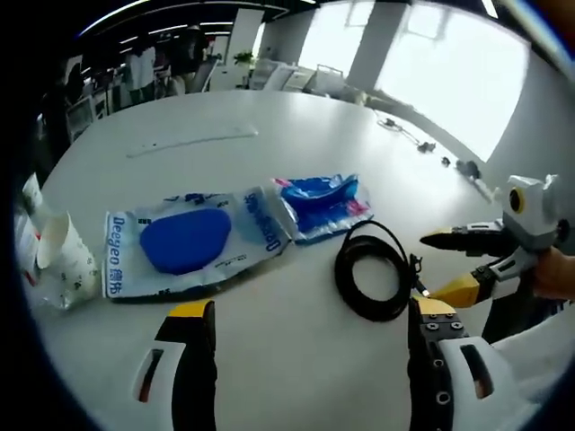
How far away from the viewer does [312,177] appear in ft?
1.038

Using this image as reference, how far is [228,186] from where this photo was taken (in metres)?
0.254

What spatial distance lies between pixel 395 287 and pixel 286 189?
0.178 metres

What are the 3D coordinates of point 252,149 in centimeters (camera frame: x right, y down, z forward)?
(-10.2, -13.9, 33.9)

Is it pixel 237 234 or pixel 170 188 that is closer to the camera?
pixel 237 234

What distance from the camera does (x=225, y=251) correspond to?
0.181 m

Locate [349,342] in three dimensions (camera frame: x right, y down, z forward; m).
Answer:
(0.042, 0.115, 0.152)

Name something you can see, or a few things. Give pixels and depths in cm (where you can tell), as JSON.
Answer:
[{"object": "blue-pad packet", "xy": [193, 242], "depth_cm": 17.0}, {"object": "smaller blue packet", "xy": [323, 205], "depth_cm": 25.3}, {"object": "coiled black cable", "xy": [373, 269]}]

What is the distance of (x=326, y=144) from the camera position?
0.434 m

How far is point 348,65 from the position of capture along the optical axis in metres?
2.269

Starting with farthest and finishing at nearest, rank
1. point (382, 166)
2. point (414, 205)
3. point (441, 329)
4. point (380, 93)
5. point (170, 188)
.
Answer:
point (380, 93), point (382, 166), point (414, 205), point (170, 188), point (441, 329)

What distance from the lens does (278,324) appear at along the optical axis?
0.151m

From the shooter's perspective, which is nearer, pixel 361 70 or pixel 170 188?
pixel 170 188

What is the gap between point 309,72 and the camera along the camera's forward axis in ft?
9.196

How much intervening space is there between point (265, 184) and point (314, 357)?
23.2cm

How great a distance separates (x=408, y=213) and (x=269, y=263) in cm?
27.0

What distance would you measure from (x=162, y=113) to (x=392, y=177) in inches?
28.26

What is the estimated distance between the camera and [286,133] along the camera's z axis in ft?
1.392
